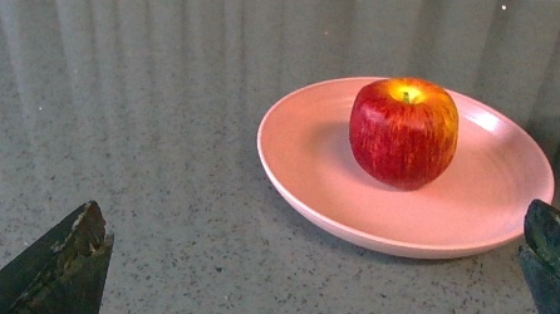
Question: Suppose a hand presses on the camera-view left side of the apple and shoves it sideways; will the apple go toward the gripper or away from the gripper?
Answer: Away from the gripper

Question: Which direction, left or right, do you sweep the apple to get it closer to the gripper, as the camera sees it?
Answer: Left

